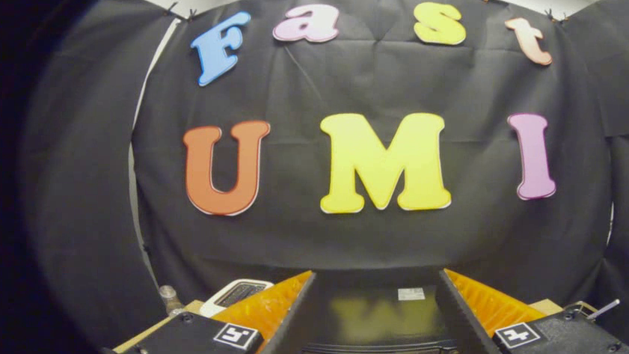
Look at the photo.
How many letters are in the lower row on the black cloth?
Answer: There are three letters in the lower row.
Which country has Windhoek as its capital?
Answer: Windhoek is the capital of Namibia.
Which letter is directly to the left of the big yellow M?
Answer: The reddish-orange U.
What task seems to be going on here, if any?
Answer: No clear task; the open gripper faces a lettered backdrop.
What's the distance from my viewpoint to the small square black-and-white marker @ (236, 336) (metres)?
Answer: 0.067 meters.
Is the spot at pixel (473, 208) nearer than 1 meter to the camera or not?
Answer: Yes.
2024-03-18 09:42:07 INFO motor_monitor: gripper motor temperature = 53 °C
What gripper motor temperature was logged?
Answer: The logged gripper motor temperature was 53 °C.
